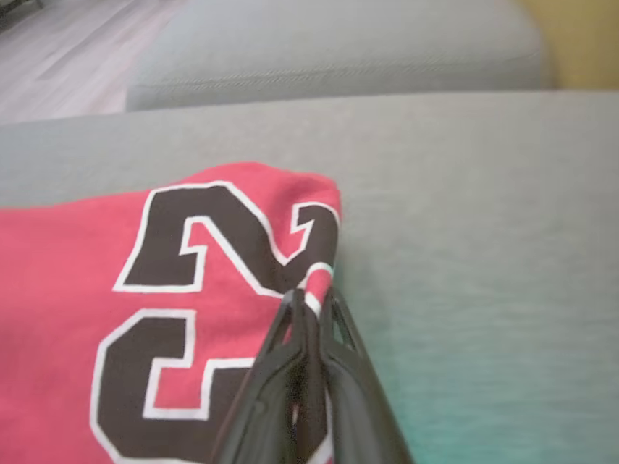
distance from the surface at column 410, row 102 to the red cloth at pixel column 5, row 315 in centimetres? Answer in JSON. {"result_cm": 27.3}
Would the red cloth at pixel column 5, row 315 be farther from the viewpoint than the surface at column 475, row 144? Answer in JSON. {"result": false}
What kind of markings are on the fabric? Large black block characters outlined in white
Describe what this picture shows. A dark gripper is pinching the edge of a red cloth with black, white-outlined markings, which lies on a flat grey surface.
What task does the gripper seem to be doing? Gripping or folding a cloth
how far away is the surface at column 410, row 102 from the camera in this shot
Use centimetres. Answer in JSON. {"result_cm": 27.9}
